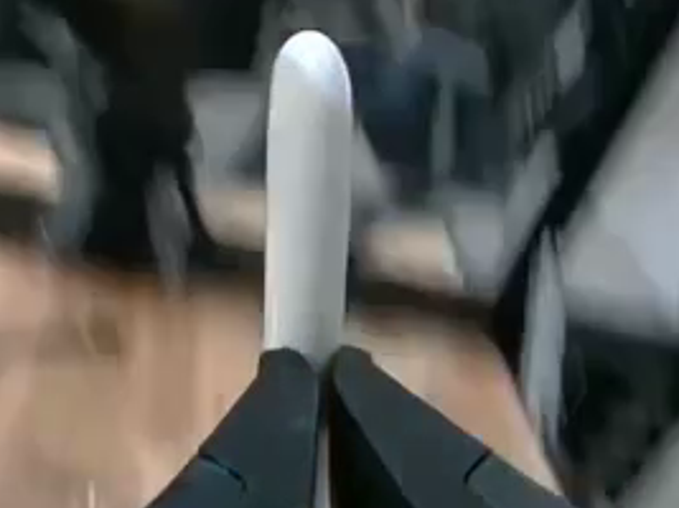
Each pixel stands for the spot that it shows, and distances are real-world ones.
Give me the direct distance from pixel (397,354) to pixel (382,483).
665 millimeters.
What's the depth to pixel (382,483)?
74 millimeters.
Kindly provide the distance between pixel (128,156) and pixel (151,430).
223 millimeters.
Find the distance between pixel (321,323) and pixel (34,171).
732 millimeters.
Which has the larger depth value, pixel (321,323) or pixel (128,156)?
Pixel (128,156).
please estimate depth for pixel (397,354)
734 millimeters.
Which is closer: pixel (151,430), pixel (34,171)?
Pixel (151,430).
